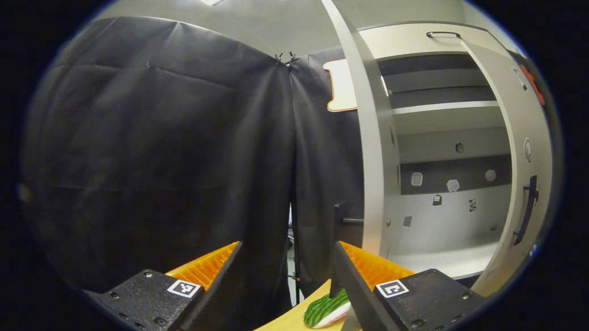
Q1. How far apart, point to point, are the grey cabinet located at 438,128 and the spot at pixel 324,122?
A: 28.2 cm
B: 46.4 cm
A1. B

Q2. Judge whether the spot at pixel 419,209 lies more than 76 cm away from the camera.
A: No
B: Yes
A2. A

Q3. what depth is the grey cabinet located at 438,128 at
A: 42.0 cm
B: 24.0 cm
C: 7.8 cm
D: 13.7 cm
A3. A

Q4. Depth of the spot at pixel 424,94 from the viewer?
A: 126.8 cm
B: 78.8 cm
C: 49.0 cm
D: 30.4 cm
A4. C

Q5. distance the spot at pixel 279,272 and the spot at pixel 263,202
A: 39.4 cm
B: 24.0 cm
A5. A

